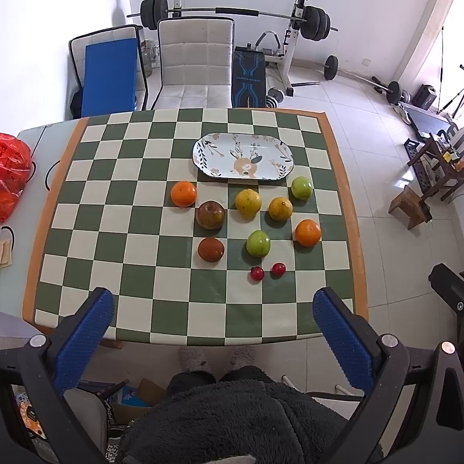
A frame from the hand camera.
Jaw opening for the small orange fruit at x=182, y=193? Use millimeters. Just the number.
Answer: 62
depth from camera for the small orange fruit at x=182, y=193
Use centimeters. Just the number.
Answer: 55.2
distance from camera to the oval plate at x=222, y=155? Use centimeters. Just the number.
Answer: 64.4
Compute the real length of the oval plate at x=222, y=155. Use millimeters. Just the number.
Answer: 274
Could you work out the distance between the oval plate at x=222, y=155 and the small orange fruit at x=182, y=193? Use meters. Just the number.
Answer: 0.174
